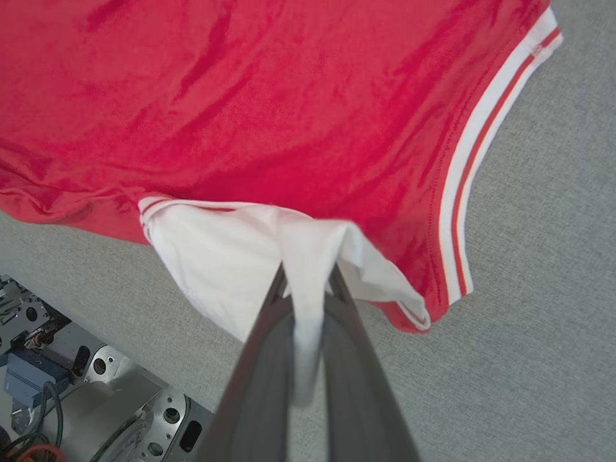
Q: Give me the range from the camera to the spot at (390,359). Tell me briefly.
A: 200 millimetres or so.
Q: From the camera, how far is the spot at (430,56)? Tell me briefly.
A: Approximately 175 millimetres.
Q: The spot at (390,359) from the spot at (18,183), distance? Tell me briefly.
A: Around 273 millimetres.
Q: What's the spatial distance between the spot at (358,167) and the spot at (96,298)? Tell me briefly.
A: About 212 millimetres.
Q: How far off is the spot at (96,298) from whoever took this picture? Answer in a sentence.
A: The spot at (96,298) sits about 229 millimetres away.
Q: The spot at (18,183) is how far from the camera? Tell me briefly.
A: About 202 millimetres.
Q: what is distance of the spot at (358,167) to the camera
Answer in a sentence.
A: Its depth is about 186 millimetres.
